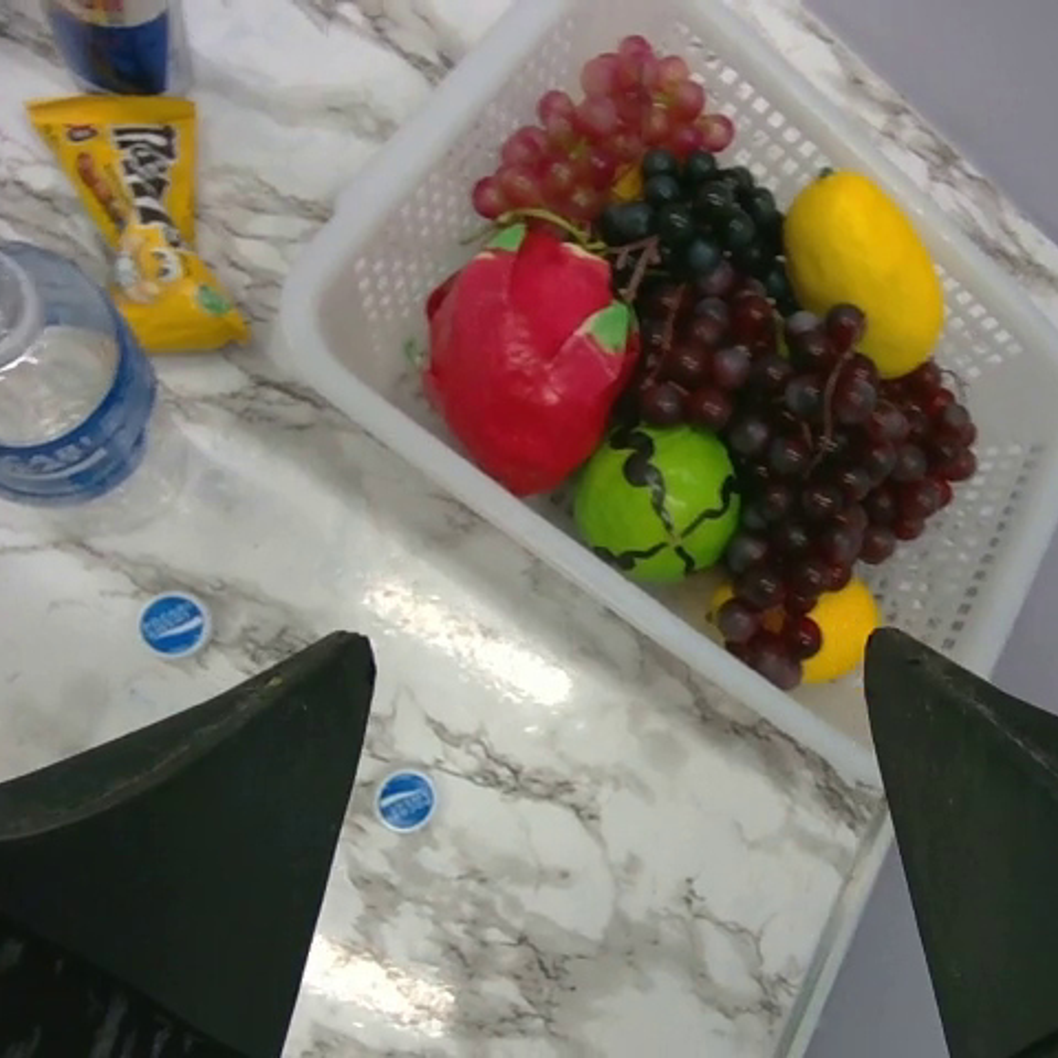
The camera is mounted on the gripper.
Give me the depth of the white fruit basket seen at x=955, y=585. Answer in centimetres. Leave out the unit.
45.1

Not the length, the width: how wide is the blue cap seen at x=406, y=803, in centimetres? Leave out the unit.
2.7

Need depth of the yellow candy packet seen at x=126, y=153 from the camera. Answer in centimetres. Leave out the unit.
36.5

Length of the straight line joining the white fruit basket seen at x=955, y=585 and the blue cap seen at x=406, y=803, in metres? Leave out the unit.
0.294

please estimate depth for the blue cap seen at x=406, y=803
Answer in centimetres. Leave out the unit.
40.2

